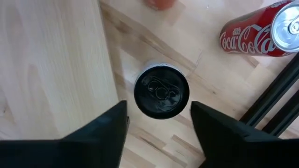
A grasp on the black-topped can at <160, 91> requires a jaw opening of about two inches.
